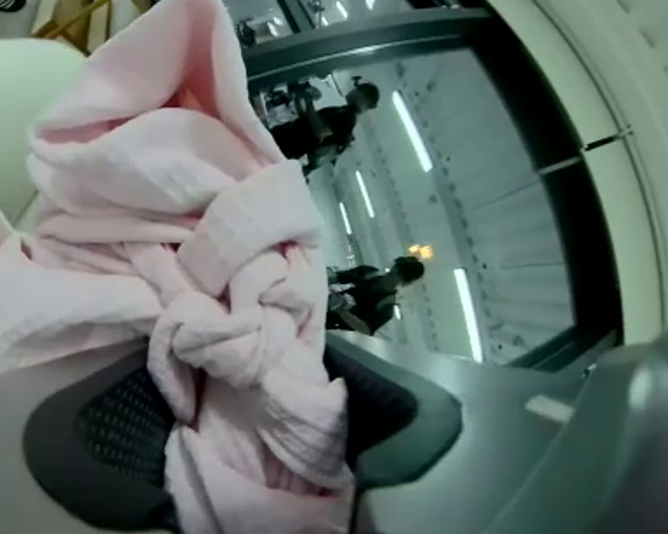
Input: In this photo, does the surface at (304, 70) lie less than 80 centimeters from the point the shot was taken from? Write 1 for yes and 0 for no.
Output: 0
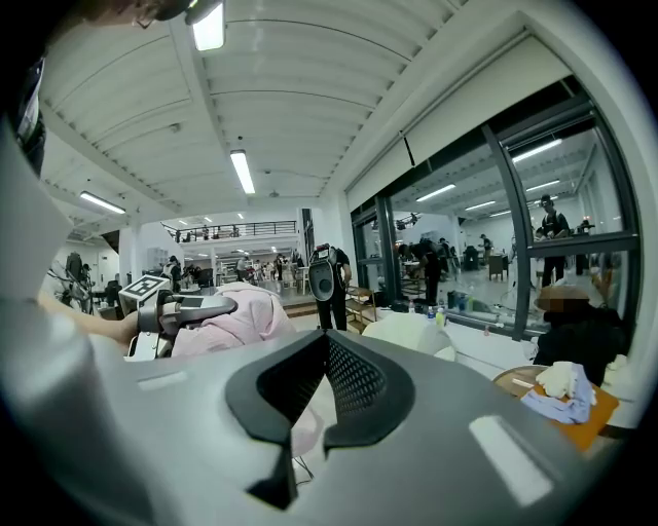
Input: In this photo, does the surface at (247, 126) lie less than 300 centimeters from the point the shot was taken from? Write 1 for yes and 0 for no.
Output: 1
